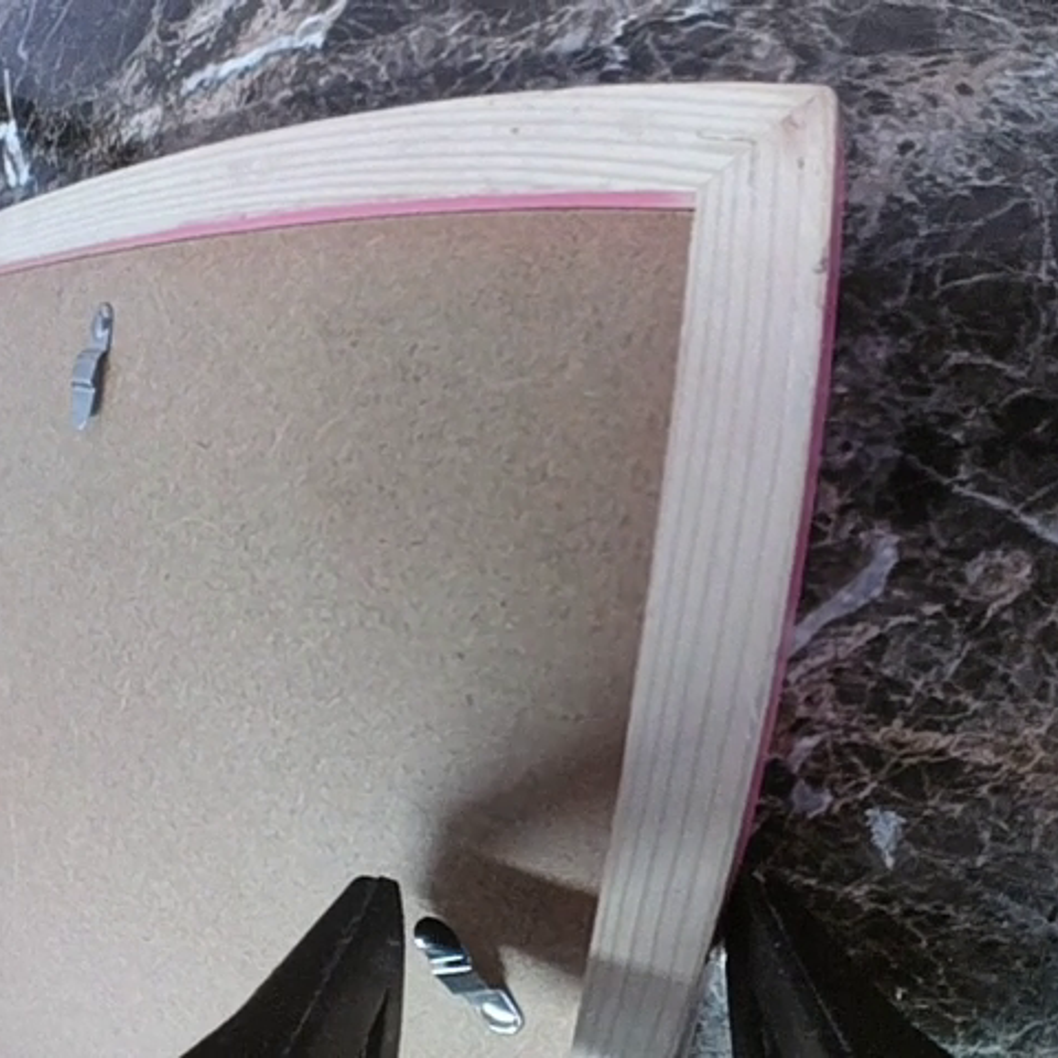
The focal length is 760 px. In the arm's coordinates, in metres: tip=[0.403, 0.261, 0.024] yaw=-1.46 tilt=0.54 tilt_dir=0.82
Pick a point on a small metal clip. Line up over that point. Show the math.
Small metal clip: at (87, 384)
Spot straight below the gripper: (577, 900)
Gap right in the picture ≈ -0.106 m
Gap up in the picture ≈ 0.080 m
Picture right, in the arm's axes = (cos(yaw), sin(yaw)) = (cos(-1.46), sin(-1.46)) = (0.111, -0.994)
Picture up, in the arm's axes = (-sin(yaw), cos(yaw)) = (0.994, 0.111)
Move = gap right * picture right + gap up * picture up = -0.106 * (0.111, -0.994) + 0.080 * (0.994, 0.111) = (0.068, 0.114) m
Goal = tip + move = (0.403, 0.261) + (0.068, 0.114) = (0.471, 0.375) m
Length of the move = sqrt(0.068^2 + 0.114^2) = 0.133 m
Lined up before moving (within 0.02 m)? 0.133 >= 0.02, so no
